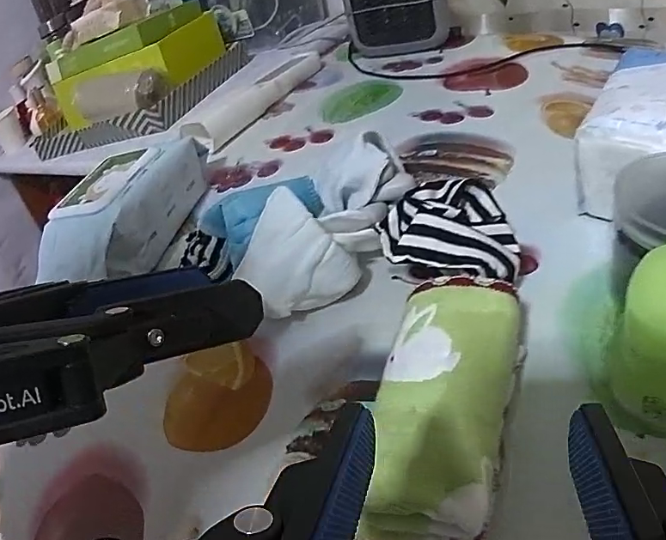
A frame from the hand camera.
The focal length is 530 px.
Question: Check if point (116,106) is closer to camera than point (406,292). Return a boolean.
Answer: false

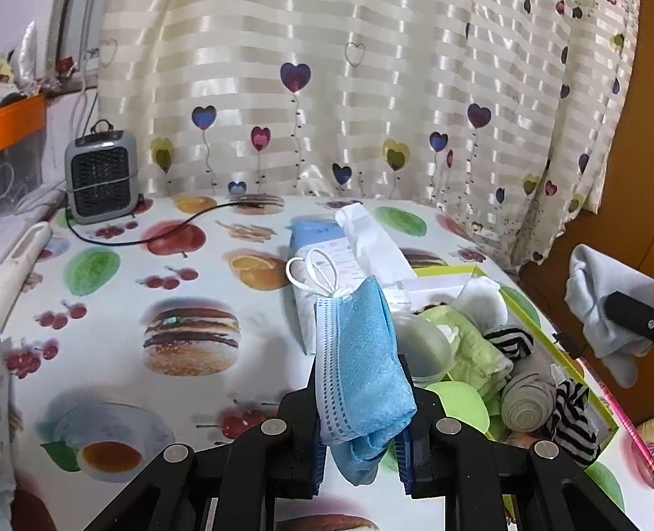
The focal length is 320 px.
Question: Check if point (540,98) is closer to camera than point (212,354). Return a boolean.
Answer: false

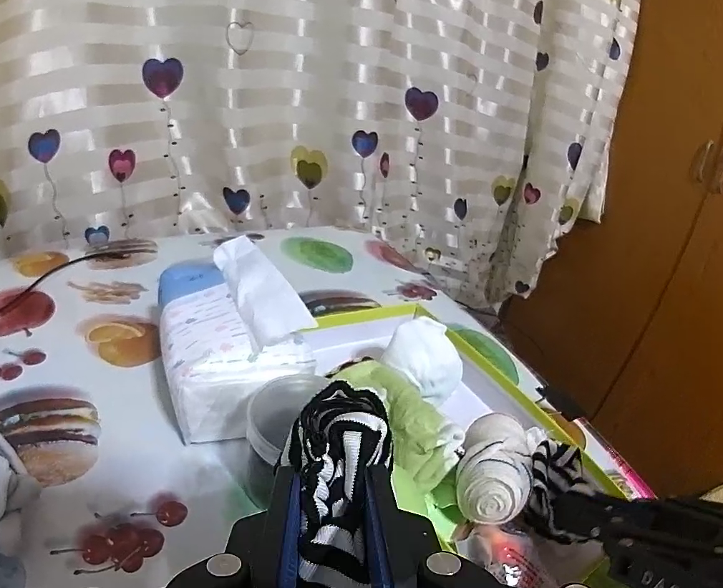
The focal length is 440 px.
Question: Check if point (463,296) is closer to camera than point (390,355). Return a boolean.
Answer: false

